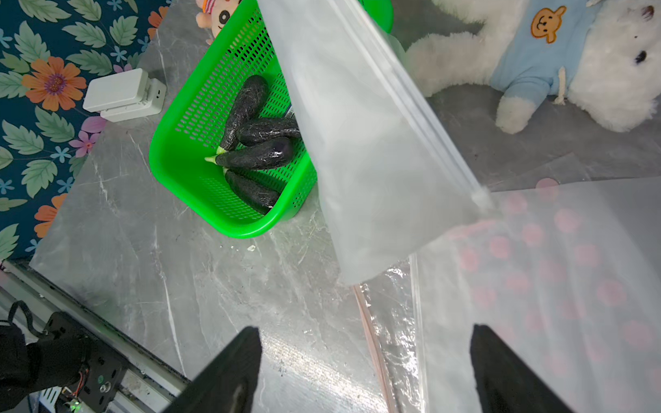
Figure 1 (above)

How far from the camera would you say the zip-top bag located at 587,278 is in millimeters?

That's 284 mm.

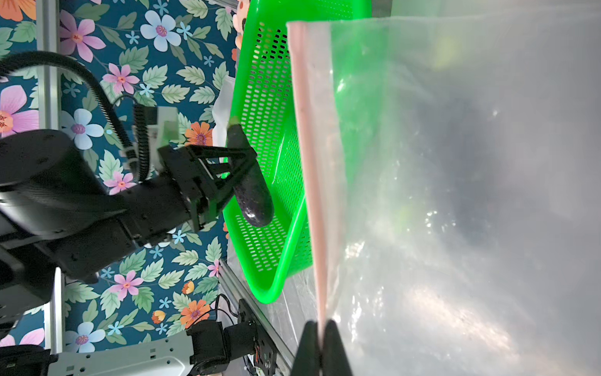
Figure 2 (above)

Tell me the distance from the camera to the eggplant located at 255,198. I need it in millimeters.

That's 311 mm.

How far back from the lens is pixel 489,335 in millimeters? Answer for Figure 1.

Depth: 83 mm.

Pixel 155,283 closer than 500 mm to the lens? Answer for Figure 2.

Nope.

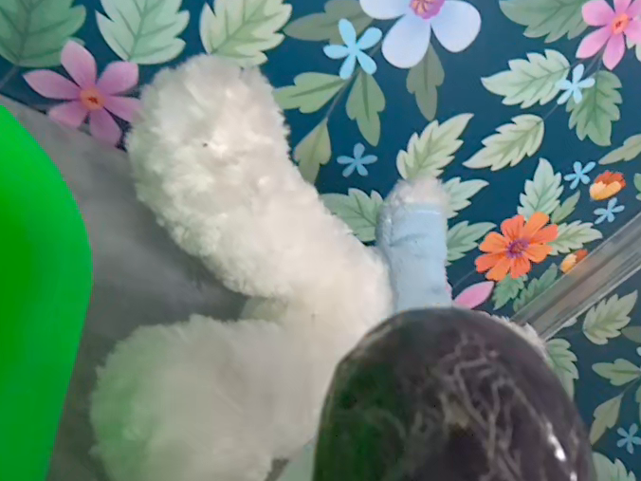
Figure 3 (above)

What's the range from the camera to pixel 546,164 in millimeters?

Approximately 538 mm.

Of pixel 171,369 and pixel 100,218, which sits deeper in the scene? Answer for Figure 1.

The more distant is pixel 100,218.

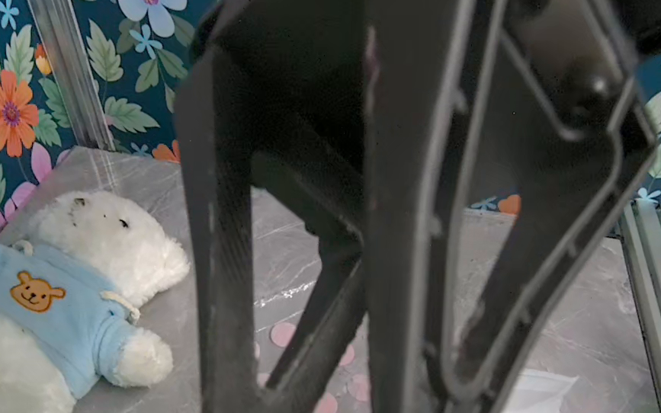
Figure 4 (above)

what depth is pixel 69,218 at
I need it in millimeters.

I'd say 443 mm.

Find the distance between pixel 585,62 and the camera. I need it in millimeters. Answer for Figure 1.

The depth is 254 mm.

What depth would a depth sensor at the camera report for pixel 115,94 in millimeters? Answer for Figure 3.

About 441 mm from the camera.

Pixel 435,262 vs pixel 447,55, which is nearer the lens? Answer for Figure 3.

It's pixel 435,262.

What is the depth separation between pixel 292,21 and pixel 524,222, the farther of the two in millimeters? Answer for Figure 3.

Roughly 153 mm farther from the camera.

